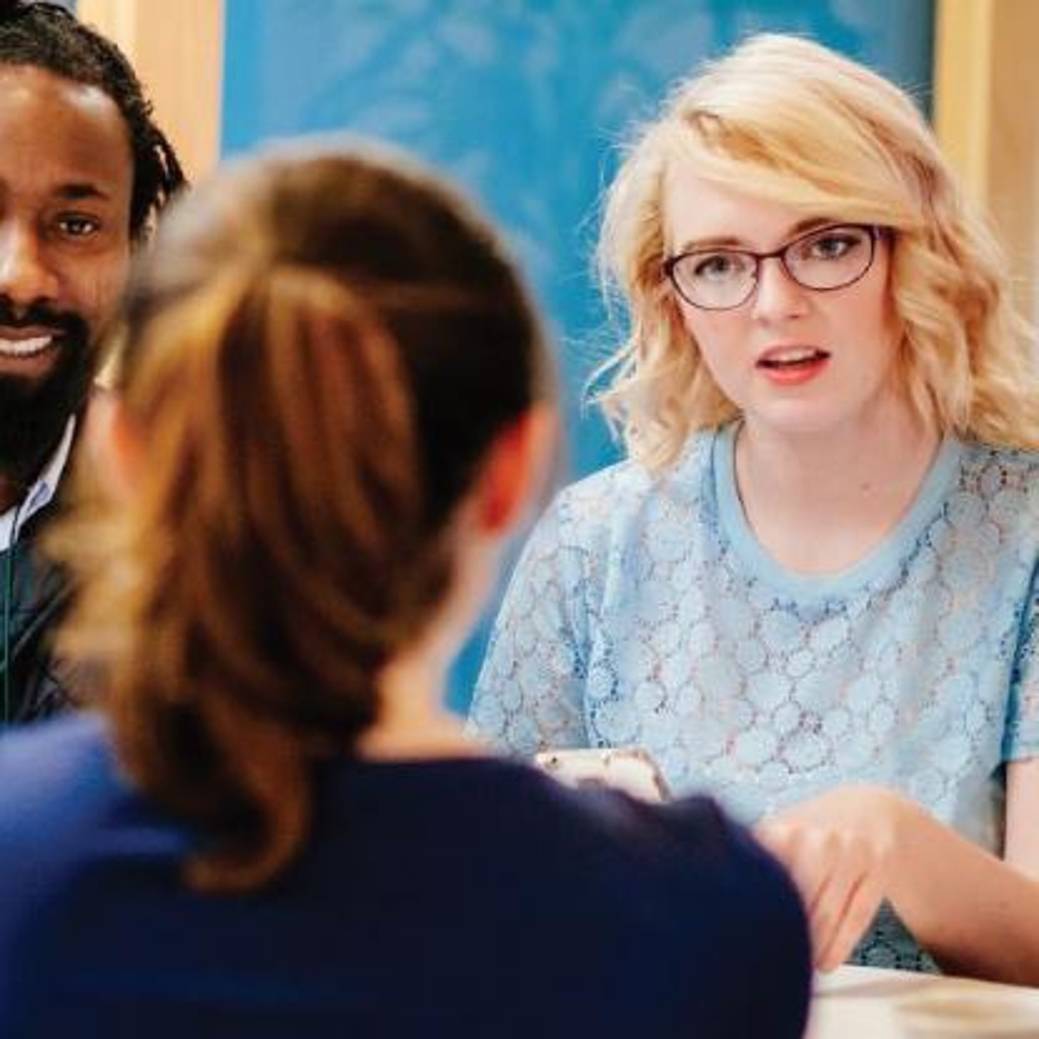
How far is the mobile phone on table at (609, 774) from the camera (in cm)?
279.8
